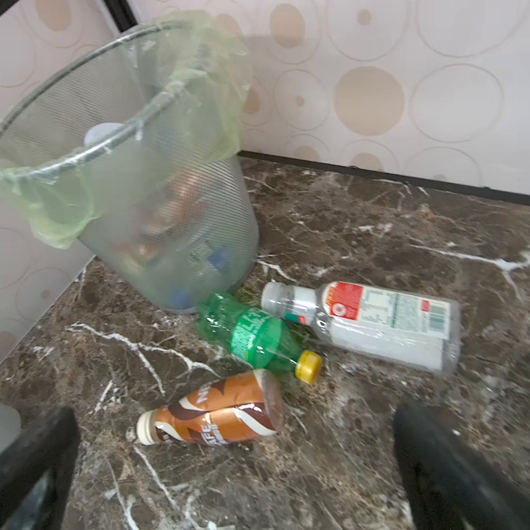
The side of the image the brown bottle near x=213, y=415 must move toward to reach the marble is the right.
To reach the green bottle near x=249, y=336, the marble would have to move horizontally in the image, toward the left.
